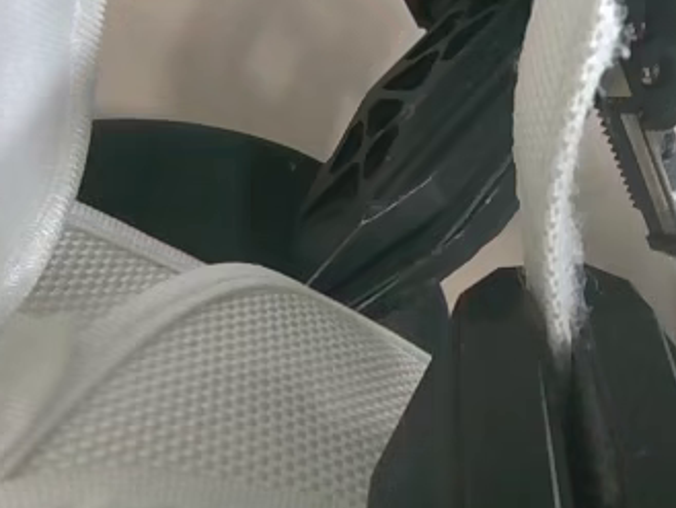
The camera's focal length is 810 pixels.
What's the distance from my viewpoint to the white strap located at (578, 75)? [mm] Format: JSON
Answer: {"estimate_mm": 76}
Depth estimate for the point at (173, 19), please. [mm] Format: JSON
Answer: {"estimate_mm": 194}
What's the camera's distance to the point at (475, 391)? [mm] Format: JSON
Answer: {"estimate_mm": 65}
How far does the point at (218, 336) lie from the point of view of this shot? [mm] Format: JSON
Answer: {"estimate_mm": 104}
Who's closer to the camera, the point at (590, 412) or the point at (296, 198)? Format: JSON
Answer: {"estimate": "point at (590, 412)"}
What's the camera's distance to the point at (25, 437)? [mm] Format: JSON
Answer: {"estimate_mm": 87}
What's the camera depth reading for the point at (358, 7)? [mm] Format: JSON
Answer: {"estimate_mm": 245}
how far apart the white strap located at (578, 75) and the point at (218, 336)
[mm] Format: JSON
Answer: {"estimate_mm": 54}
